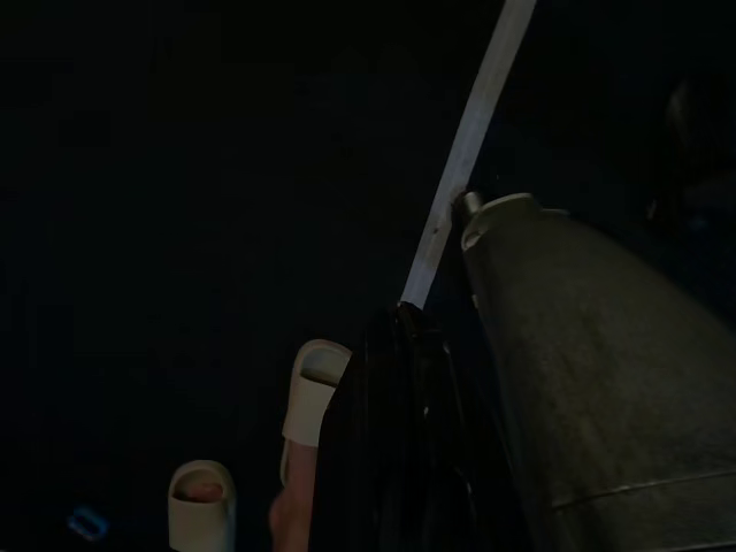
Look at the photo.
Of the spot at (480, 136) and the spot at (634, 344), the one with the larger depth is the spot at (480, 136).
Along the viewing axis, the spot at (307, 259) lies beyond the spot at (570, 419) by 51.7 centimeters.
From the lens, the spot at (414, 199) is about 59.5 centimeters away.
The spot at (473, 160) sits 58.9 centimeters from the camera.
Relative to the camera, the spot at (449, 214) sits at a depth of 59.3 centimeters.
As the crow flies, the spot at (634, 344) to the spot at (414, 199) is 50.4 centimeters.
